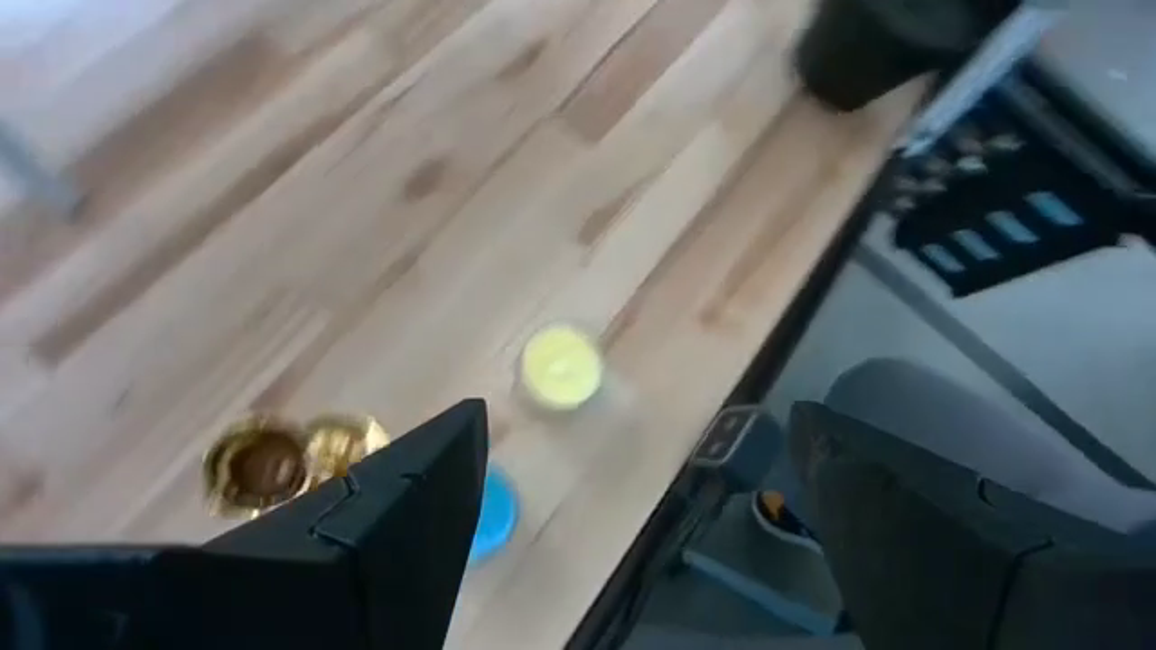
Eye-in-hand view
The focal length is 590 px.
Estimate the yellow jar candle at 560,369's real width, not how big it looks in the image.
4.8cm
